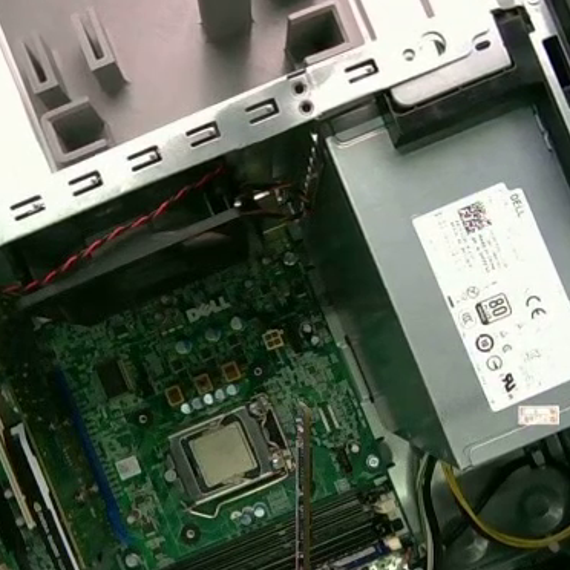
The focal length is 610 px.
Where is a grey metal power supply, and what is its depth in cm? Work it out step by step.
Pixel: (475, 296)
Endpoints: (415, 149), (536, 440)
Span in the image = √((536 - 415)² + (440 - 149)²) = 315 px
Real span ≈ 11.6 cm
Depth = focal length × real span / span in the image = 610 × 11.6 / 315 = 22.5 cm
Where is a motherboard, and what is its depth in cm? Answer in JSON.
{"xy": [118, 446], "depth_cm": 36.7}
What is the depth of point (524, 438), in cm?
22.4
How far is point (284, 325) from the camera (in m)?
0.366
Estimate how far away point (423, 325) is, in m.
0.225
